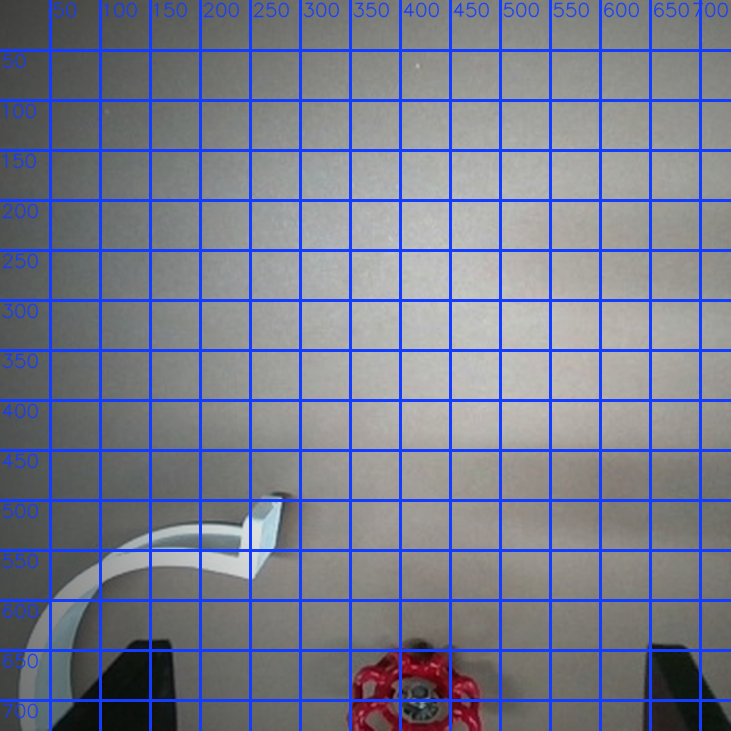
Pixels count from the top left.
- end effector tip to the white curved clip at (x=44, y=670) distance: 24.7 cm
